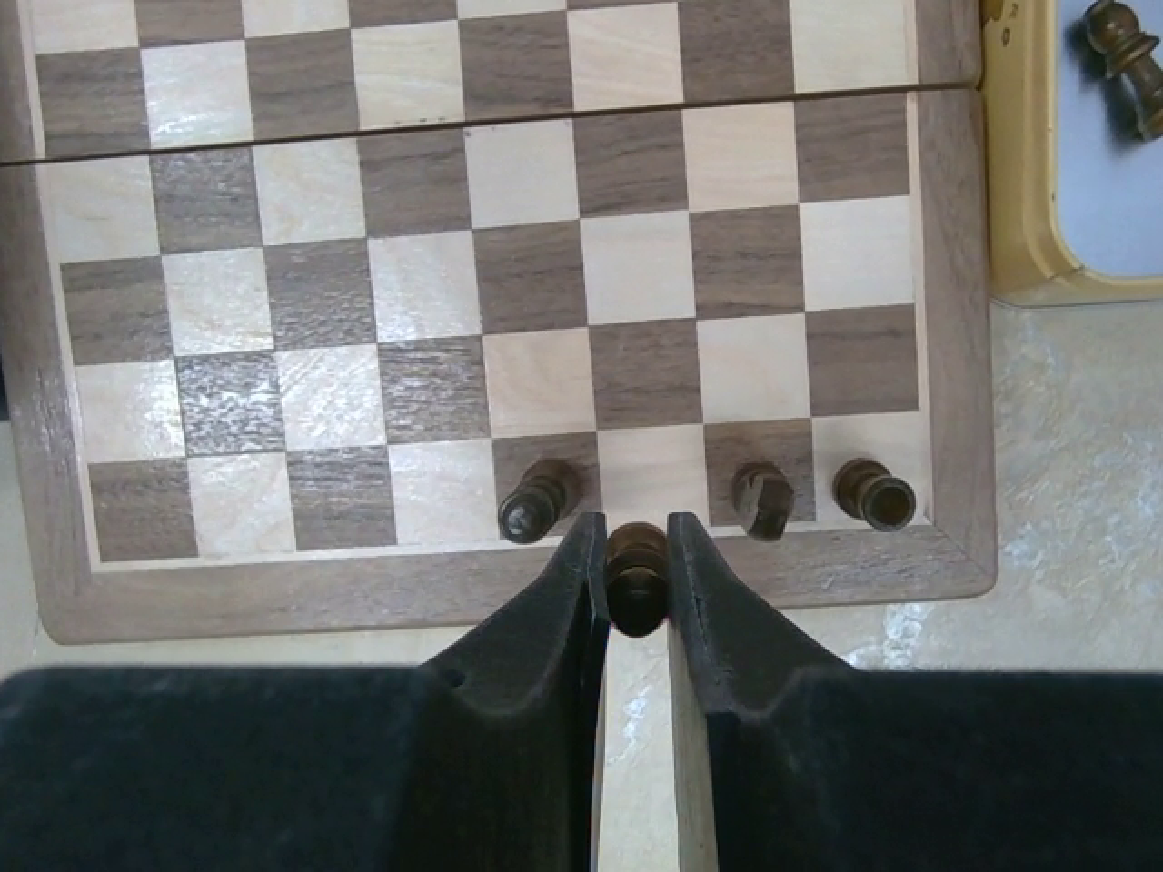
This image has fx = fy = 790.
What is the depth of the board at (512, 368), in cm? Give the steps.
Physical span ≈ 28.4 cm
Edges: (14, 398), (986, 341)
Span in the image = √((986 − 14)² + (398 − 341)²) = 974 px
Distance = focal length × physical span / span in the image = 790 × 28.4 / 974 = 23.0 cm
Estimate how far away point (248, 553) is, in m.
0.234
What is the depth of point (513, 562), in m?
0.232
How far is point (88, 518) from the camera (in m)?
0.235
